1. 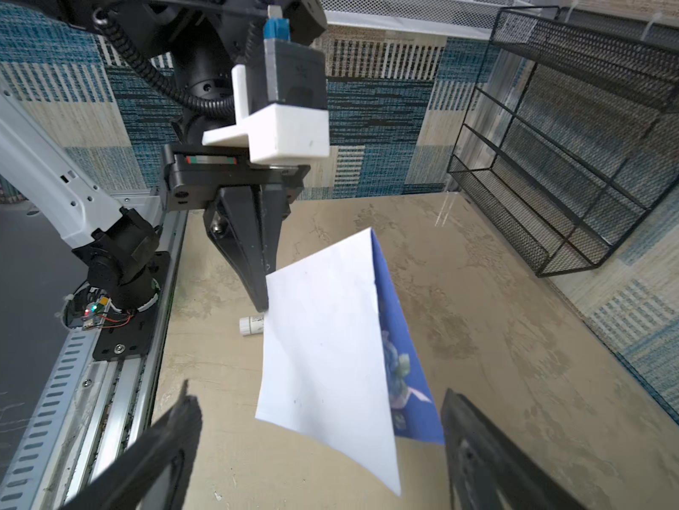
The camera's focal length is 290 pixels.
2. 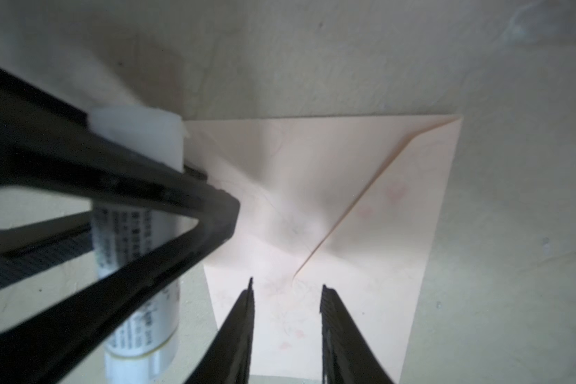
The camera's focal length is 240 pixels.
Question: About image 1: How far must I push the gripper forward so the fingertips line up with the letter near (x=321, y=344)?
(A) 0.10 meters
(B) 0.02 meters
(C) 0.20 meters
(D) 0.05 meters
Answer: (D) 0.05 meters

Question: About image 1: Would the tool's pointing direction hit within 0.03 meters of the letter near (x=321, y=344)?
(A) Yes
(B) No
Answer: (A) Yes

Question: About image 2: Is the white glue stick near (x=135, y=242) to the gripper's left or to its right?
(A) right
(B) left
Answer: (B) left

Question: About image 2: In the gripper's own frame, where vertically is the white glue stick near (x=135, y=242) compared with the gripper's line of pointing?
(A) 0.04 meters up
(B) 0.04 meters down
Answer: (A) 0.04 meters up

